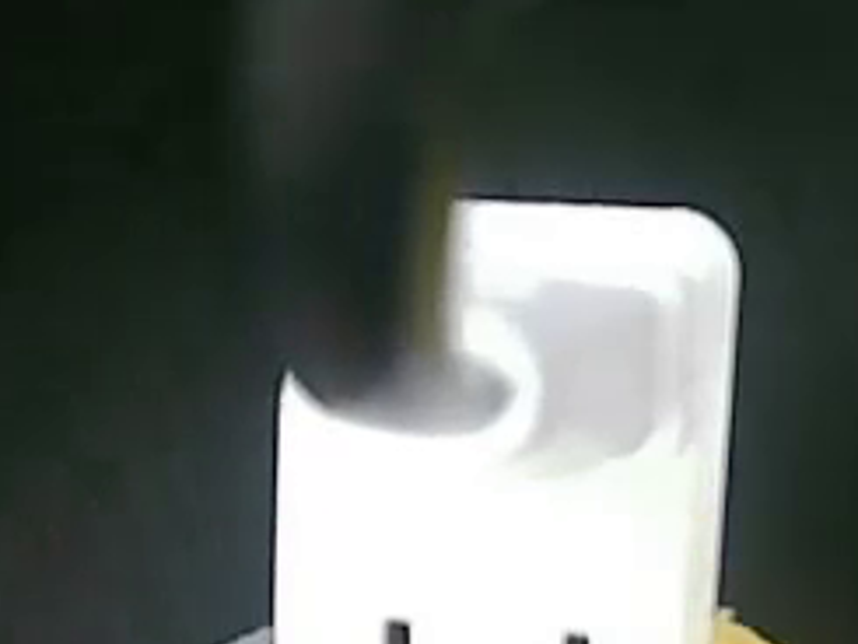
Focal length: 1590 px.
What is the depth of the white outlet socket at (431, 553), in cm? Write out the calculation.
Actual span ≈ 3.2 cm
Opposite edges: (276, 543), (719, 574)
Span in the image = √((719 − 276)² + (574 − 543)²) = 444 px
Distance = focal length × actual span ÷ span in the image = 1590 × 3.2 ÷ 444 = 11.5 cm
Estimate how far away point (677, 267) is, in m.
0.106
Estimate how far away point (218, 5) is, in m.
0.177
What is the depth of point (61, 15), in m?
0.182
